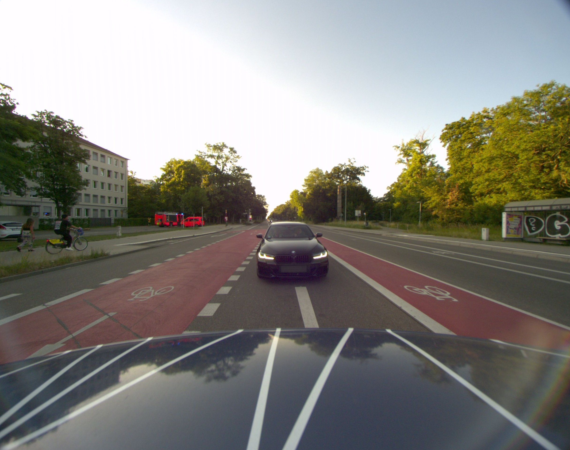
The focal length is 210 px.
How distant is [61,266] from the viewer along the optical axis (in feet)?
24.2

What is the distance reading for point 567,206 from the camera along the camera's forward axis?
1289 centimetres

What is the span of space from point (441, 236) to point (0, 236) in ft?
119

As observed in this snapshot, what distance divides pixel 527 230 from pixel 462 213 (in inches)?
602

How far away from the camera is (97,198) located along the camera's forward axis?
47.3 meters

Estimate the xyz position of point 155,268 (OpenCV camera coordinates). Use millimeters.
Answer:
(-4697, 1563, 7615)

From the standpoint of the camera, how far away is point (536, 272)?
7.46 meters

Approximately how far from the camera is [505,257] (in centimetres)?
1046

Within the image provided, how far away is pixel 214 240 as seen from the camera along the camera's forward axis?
1764 cm

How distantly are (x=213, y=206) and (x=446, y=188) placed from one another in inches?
1804

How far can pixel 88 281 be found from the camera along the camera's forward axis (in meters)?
6.06

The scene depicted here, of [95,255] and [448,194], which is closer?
[95,255]

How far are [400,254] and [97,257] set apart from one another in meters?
13.6

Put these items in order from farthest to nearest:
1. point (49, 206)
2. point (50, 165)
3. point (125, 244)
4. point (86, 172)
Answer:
point (86, 172) > point (49, 206) > point (50, 165) > point (125, 244)

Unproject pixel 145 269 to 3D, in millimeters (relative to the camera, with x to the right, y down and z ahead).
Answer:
(-4989, 1588, 7505)

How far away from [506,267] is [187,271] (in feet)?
37.8

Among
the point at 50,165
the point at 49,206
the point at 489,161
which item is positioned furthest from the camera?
the point at 49,206

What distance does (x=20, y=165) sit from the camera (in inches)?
575

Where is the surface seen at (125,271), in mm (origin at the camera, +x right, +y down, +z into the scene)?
(-5512, 1598, 7229)

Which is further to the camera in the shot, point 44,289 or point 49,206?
point 49,206

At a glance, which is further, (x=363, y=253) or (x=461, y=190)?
(x=461, y=190)

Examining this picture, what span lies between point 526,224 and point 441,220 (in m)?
17.0

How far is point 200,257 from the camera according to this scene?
9602 mm
